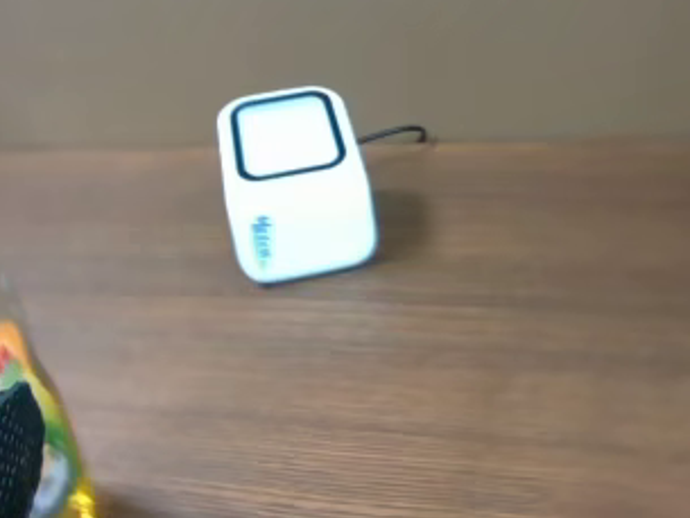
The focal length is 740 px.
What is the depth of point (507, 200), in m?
0.552
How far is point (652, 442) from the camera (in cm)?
33.3
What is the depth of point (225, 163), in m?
0.487
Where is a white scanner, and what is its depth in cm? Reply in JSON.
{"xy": [295, 173], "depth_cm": 47.6}
